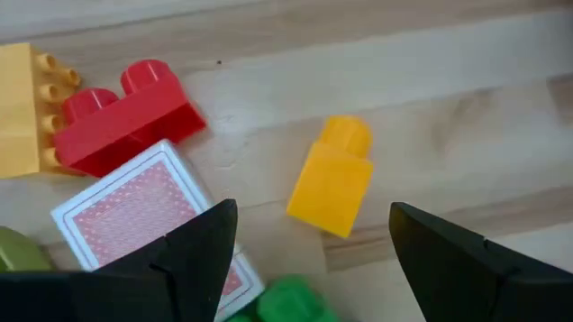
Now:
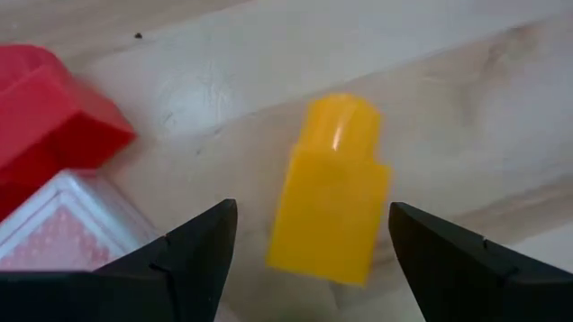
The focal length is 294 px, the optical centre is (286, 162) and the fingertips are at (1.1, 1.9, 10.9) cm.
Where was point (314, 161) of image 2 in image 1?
[326, 154]
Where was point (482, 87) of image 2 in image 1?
[451, 127]
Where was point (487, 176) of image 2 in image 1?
[449, 190]
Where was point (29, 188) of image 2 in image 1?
[142, 147]
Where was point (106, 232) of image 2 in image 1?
[184, 181]
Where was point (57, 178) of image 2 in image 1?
[160, 142]
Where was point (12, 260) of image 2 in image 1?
[123, 191]
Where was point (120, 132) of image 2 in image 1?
[200, 121]
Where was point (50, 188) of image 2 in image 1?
[155, 148]
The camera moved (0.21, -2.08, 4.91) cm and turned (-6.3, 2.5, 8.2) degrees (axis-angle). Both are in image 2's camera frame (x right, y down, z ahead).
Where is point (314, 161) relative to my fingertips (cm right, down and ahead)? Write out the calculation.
Match in image 1: (326, 154)
Lens distortion: small
Corrected for the turn = (326, 154) rotated by (6.3, -2.5, -8.2) degrees = (309, 117)
Parallax in y = 117 - 161 = -44 px
Pixels from centre = 117 - 162 = -45 px
Depth = (focal length * move down - pixels from centre * move ahead) / parallax = (294 * (-2.08) - (-45) * 4.91) / (-44) = (-611.52 - (-220.95)) / (-44) = -390.57 / (-44) = 8.9 cm
Right of the camera = (x - centre x) * depth / focal length = (314 - 286) * 8.9 / 294 = 0.8 cm
Down from the camera = (y - centre y) * depth / focal length = (161 - 162) * 8.9 / 294 = 0.0 cm
Offset = (right, down, depth) - fingertips = (0.8, 0.0, 8.9) - (1.1, 1.9, 10.9) = (-0.3, -1.9, -2.0) cm
If I closed now, would that point be between the fingertips? no
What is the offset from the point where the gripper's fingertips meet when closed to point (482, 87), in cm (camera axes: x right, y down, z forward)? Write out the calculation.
Match in image 1: (451, 127)
Lens distortion: small
Corrected for the turn = (451, 127) rotated by (6.3, -2.5, -8.2) degrees = (429, 72)
Parallax in x = 429 - 482 = -53 px
Pixels from centre = 429 - 286 = 143 px
Depth = (focal length * move right - pixels from centre * move ahead) / parallax = (294 * 0.21 - 143 * 4.91) / (-53) = (61.74 - 702.13) / (-53) = -640.39 / (-53) = 12.1 cm
Right of the camera = (x - centre x) * depth / focal length = (482 - 286) * 12.1 / 294 = 8.1 cm
Down from the camera = (y - centre y) * depth / focal length = (87 - 162) * 12.1 / 294 = -3.1 cm
Offset = (right, down, depth) - fingertips = (8.1, -3.1, 12.1) - (1.1, 1.9, 10.9) = (7.0, -5.0, 1.2) cm
If I closed now, would that point be between the fingertips? no
